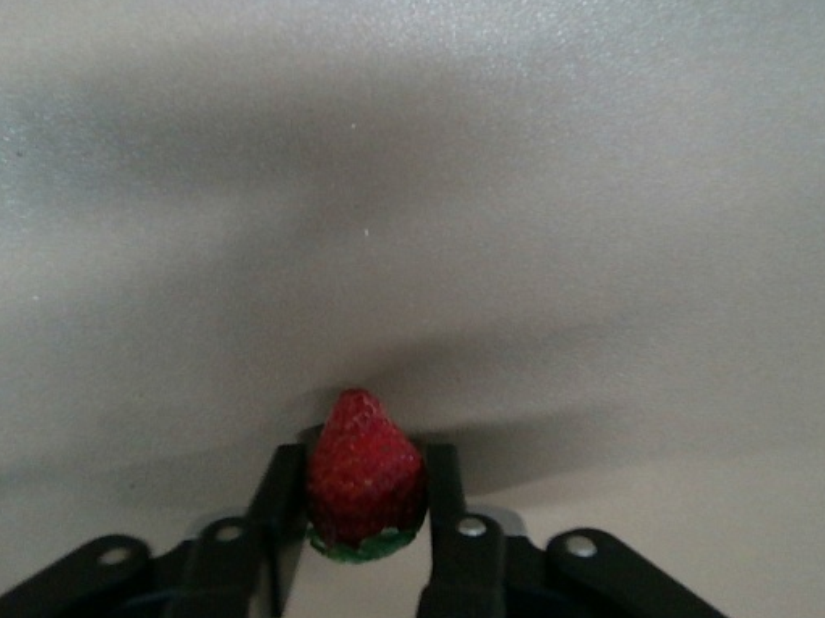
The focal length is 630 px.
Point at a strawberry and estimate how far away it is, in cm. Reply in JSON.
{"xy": [367, 483], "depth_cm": 13.5}
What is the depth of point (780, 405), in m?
0.158
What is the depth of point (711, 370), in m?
0.153
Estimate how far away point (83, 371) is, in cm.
14.9
